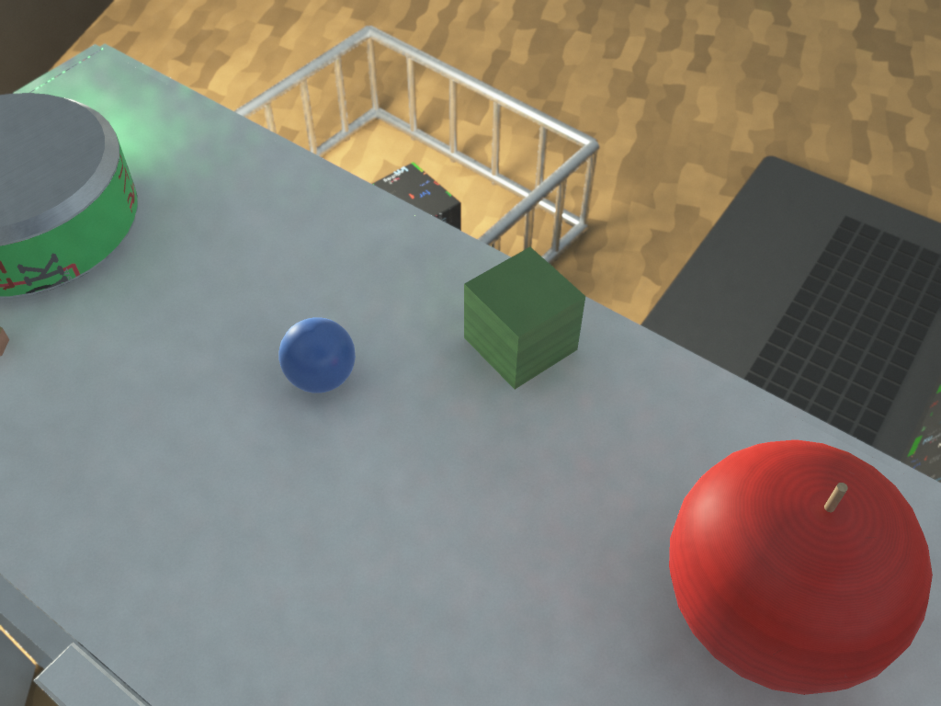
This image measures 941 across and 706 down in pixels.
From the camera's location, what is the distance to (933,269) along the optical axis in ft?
2.879

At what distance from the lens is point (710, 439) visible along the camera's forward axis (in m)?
0.321

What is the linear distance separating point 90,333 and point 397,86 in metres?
0.770

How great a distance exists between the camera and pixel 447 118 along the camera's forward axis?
3.366 feet

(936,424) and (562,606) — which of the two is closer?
(562,606)

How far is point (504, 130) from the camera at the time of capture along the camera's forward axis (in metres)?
1.015

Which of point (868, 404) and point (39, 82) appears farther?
point (868, 404)

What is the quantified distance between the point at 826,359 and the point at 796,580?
625mm

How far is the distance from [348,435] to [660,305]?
0.571m

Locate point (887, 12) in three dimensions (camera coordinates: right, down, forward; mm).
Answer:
(505, -413, 1157)

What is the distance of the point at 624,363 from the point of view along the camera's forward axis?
1.119 feet

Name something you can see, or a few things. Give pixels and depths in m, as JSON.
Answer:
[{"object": "cube", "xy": [522, 316], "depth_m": 0.316}, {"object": "laptop", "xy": [821, 307], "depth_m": 0.847}]

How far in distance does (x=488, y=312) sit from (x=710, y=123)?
783mm

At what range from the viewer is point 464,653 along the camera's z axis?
0.276 meters

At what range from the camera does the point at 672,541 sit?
10.38 inches

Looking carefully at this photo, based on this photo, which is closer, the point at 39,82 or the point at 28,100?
the point at 28,100

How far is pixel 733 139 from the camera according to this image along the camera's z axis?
100.8cm

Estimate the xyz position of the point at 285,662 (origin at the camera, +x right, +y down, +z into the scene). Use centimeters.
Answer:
(-5.3, 8.9, 27.3)
